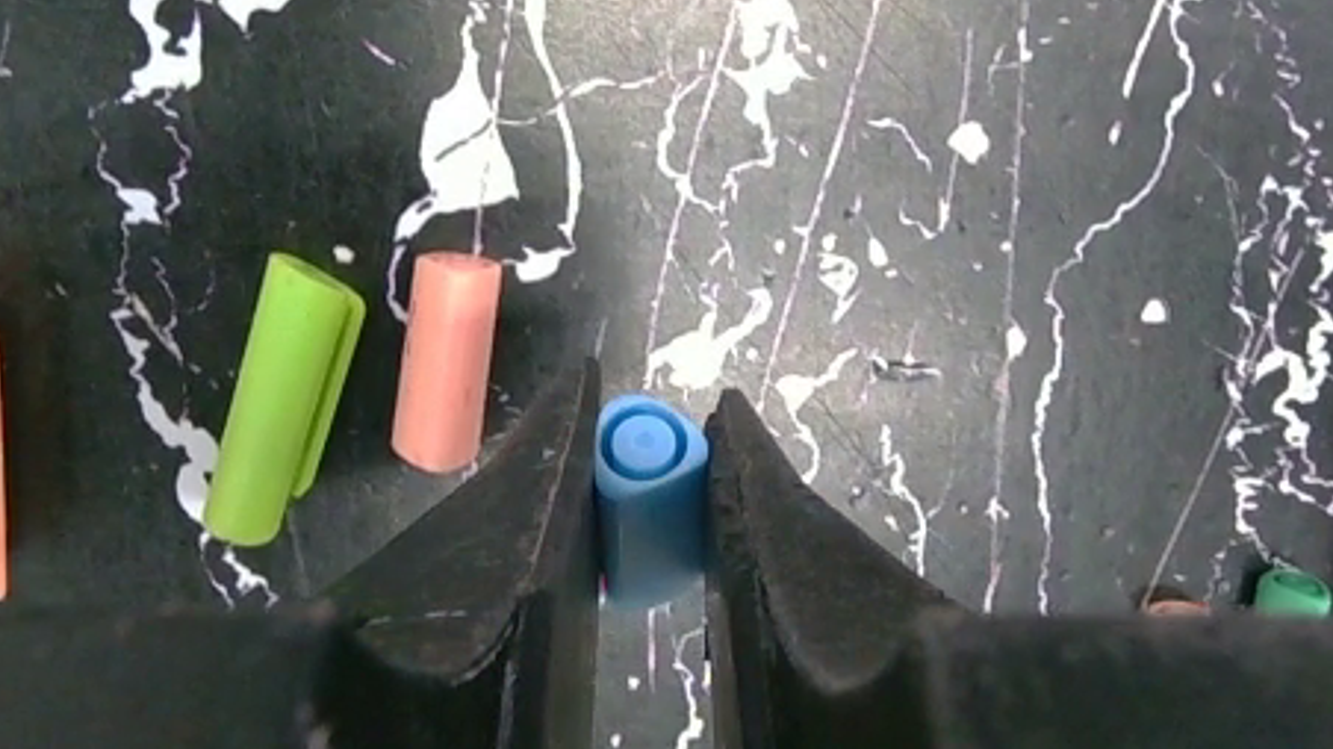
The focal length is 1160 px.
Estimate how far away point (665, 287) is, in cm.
18.0
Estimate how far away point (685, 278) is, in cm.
18.1
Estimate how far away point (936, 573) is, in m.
0.204
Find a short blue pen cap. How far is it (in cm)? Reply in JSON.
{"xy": [647, 488], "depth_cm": 12.2}
